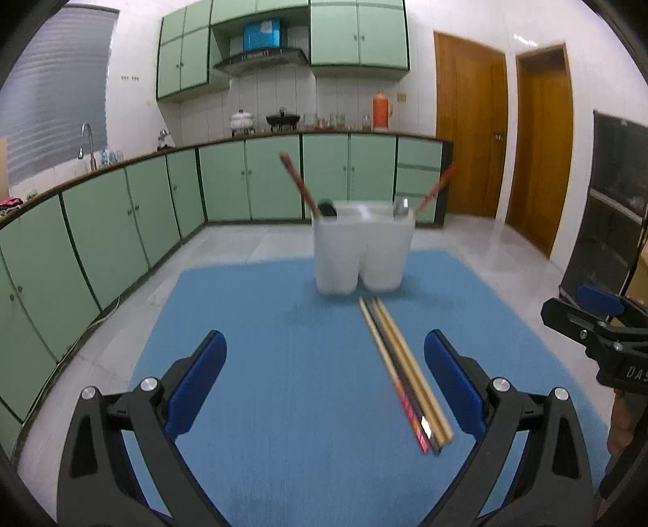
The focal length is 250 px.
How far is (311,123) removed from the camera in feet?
5.803

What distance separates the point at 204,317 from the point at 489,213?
9.774 feet

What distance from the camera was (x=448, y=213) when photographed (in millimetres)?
2412

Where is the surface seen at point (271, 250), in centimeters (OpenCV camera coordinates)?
(-36.8, -10.2, 166.5)

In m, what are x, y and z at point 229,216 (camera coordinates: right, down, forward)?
(-0.865, -0.444, 2.090)

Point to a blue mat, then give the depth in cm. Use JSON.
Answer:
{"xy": [284, 384], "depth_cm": 24.5}

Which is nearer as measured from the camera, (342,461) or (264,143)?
(342,461)

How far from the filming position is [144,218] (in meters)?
1.265

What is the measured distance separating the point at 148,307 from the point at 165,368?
1.147 m

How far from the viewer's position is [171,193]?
60.36 inches

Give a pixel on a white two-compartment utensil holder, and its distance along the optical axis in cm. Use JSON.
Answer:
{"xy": [362, 247], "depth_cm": 34.8}

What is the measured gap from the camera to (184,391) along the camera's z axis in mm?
67

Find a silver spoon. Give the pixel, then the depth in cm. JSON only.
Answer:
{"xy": [400, 208], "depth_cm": 37.9}

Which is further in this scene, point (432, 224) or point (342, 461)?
point (432, 224)

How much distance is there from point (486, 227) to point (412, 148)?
1156 mm

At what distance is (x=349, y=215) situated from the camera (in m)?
0.379

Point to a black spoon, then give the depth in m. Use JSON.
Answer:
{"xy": [327, 208], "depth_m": 0.369}

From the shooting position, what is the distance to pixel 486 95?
1.706 metres

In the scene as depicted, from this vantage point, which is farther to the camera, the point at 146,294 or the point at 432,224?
the point at 432,224

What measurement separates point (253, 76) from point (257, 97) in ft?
0.814

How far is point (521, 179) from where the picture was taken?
6.369ft
